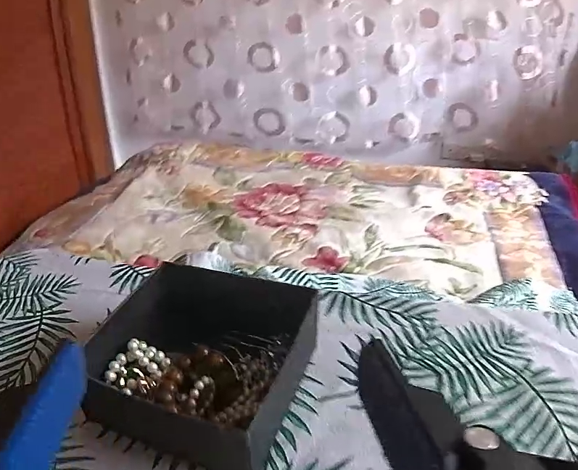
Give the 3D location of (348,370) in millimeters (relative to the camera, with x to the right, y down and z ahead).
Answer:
(45, 99, 315)

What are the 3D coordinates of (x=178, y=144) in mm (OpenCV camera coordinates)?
(-381, -317, 1506)

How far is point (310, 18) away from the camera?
186.3 centimetres

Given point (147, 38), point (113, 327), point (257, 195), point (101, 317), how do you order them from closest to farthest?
point (113, 327)
point (101, 317)
point (257, 195)
point (147, 38)

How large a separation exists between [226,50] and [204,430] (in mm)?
2057

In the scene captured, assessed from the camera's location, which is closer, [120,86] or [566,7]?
[566,7]

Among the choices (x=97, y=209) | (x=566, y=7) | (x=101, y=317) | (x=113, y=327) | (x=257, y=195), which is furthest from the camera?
(x=566, y=7)

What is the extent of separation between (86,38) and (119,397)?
2.228m

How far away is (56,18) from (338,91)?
4.248 ft

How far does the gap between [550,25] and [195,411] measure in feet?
6.966

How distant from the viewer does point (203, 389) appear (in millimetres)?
277

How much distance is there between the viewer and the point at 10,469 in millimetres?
62

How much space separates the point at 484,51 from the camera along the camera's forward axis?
175.9cm

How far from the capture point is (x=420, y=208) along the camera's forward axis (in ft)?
3.835

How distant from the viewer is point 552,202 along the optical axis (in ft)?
3.777

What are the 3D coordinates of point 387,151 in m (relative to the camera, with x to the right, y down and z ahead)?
(0.483, -0.400, 2.104)

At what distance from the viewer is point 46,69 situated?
1105 millimetres

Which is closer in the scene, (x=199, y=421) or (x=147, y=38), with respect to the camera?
(x=199, y=421)

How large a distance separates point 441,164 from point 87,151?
1.587m

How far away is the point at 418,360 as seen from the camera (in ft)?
1.048

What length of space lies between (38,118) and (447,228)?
3.797ft

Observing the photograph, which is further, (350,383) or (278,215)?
(278,215)

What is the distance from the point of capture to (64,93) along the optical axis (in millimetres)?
1210
